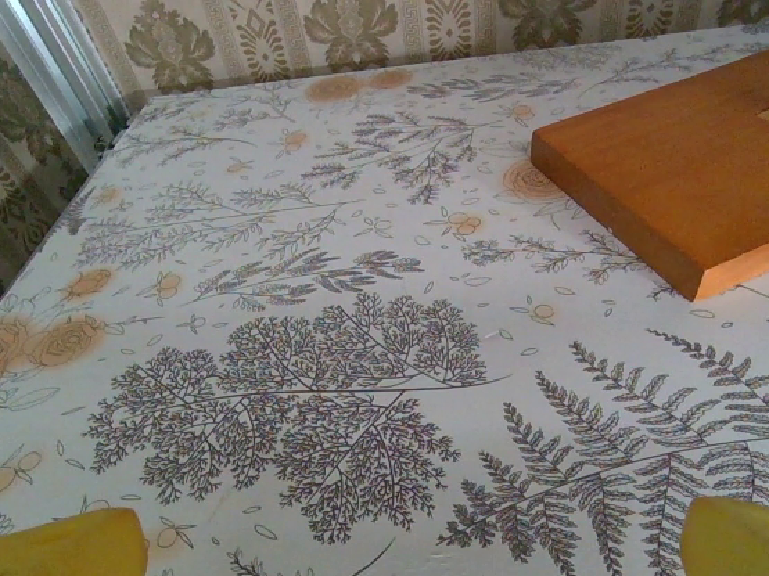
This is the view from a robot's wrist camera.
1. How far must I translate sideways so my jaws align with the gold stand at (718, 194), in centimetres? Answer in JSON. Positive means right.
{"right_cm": 13}
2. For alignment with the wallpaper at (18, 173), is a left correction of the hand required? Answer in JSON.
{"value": true}
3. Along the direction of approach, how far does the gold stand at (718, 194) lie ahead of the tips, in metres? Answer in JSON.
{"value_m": 0.16}
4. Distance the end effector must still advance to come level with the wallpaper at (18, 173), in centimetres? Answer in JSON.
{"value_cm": 32}
